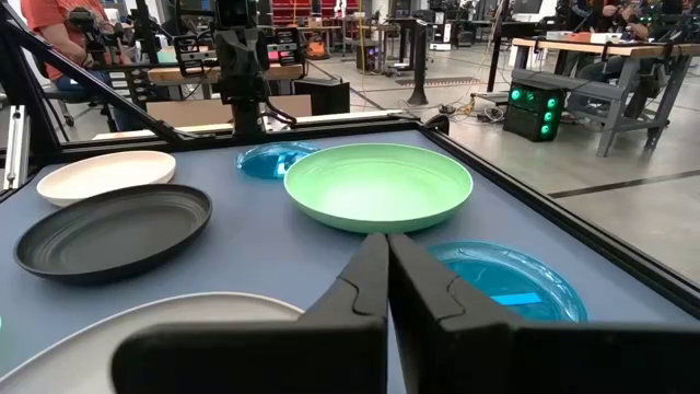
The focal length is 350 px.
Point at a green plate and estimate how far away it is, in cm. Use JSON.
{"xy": [373, 187], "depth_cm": 56.2}
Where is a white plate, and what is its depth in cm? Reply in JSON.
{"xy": [113, 171], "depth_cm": 63.0}
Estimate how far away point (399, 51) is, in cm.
514.6
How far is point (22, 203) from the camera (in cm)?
53.4
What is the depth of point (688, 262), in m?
1.765
